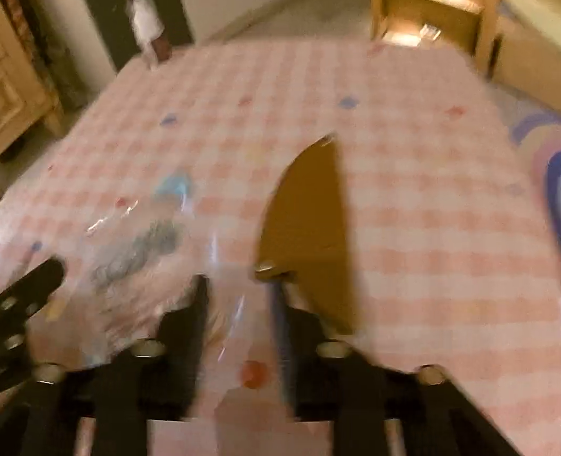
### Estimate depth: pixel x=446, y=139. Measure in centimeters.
23.2

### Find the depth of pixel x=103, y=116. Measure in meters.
0.301

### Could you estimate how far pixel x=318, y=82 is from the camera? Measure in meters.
0.287

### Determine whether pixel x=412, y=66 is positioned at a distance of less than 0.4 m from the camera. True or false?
true

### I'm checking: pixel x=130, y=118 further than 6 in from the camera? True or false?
true

